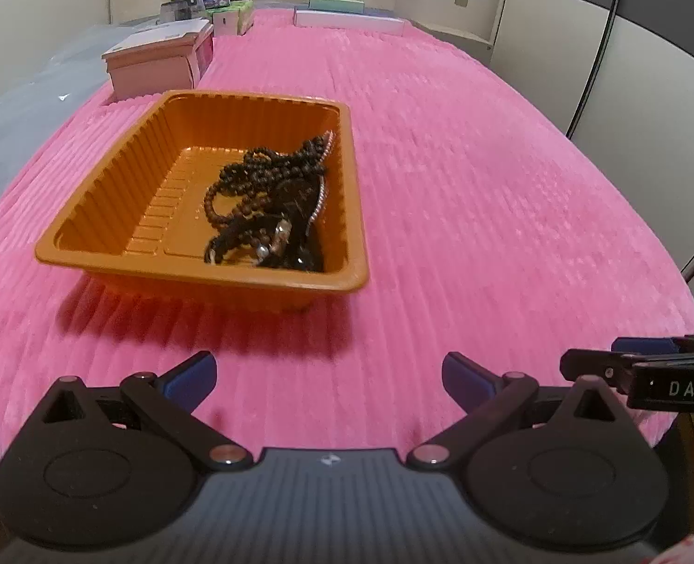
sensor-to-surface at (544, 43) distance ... 130.8 centimetres
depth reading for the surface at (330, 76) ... 54.5 centimetres
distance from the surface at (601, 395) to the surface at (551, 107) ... 193.9 centimetres
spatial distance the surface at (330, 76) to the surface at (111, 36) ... 104.3 centimetres
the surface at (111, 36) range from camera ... 81.1 centimetres
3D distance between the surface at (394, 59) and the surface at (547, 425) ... 82.7 centimetres
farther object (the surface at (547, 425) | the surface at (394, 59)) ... the surface at (394, 59)
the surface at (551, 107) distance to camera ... 142.0 centimetres
